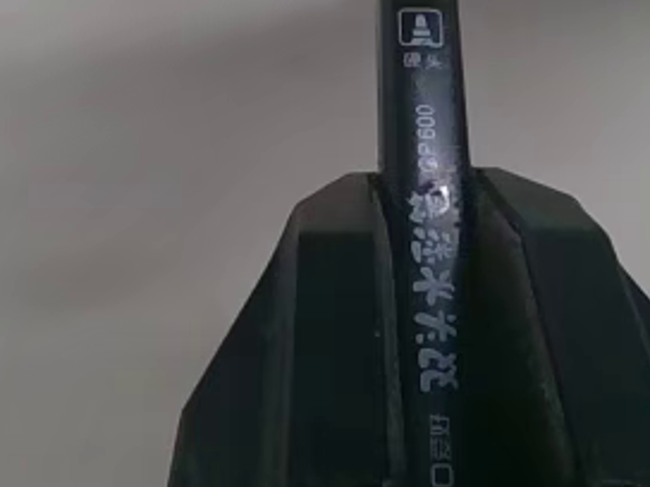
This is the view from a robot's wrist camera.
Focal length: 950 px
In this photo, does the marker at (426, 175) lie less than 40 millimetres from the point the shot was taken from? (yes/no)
No.
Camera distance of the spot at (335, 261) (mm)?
Around 73 millimetres.
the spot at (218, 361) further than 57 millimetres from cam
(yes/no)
Yes.
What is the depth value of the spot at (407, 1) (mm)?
Around 101 millimetres.
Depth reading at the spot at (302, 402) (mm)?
Around 63 millimetres.
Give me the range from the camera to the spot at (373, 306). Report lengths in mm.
Around 69 millimetres.
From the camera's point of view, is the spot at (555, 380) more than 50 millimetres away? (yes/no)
Yes.
